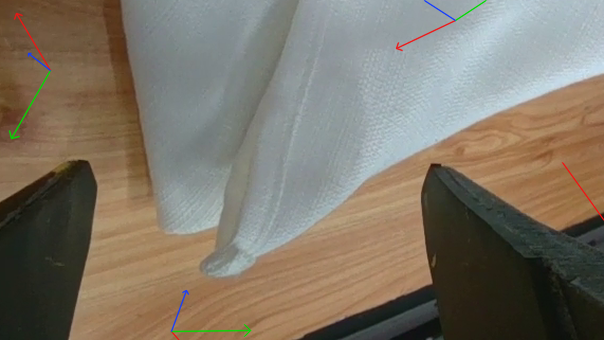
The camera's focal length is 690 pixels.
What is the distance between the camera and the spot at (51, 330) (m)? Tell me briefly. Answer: Depth: 0.12 m.
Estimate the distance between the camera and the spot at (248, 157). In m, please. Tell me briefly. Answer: Close to 0.18 m.
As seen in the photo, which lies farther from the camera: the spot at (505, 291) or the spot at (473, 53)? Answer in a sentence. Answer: The spot at (473, 53) is the more distant one.
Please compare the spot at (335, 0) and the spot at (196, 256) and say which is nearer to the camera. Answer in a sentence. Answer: The spot at (335, 0) is the nearer one.
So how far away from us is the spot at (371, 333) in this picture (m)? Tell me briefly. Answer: Looks like 0.33 m.
